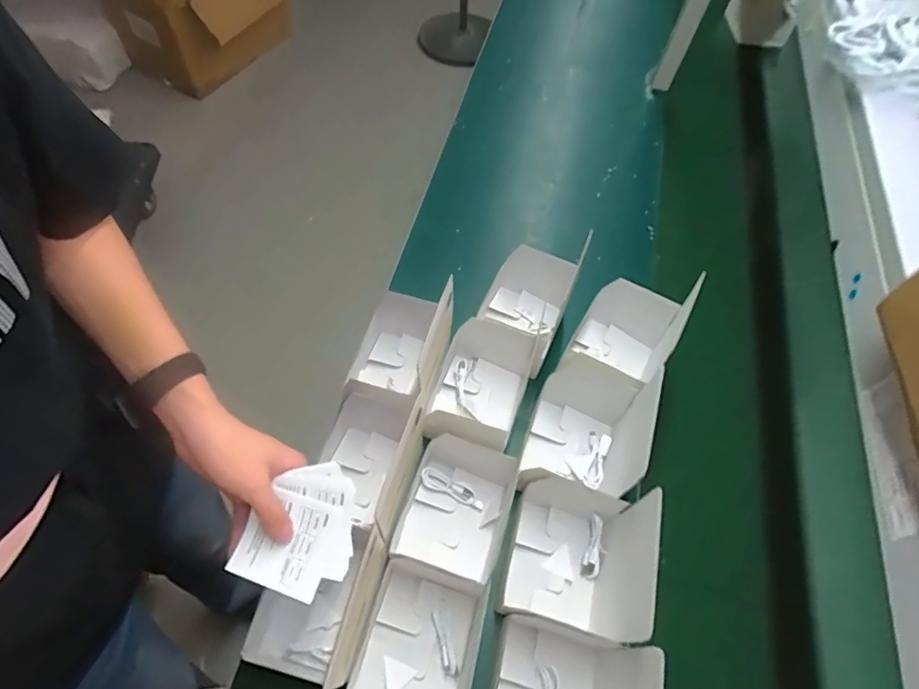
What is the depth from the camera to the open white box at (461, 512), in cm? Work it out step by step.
Opposite edges: (482, 446), (435, 570)
Physical size across the view ≈ 16.6 cm
Size in the image = √((482 - 435)² + (570 - 446)²) = 133 px
Focal length ≈ 520 px
Depth = focal length × physical size / size in the image = 520 × 16.6 / 133 = 64.9 cm
